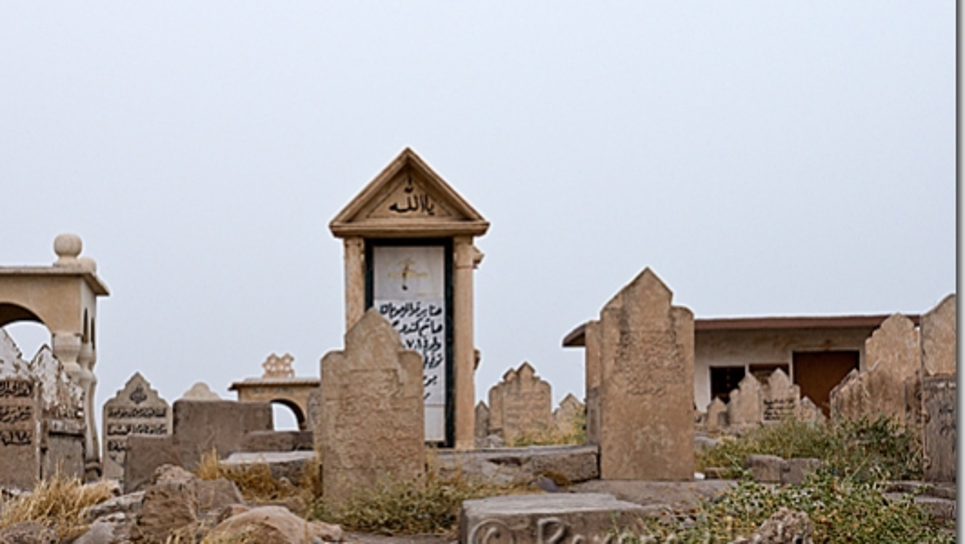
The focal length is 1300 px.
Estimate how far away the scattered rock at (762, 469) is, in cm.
1220.3
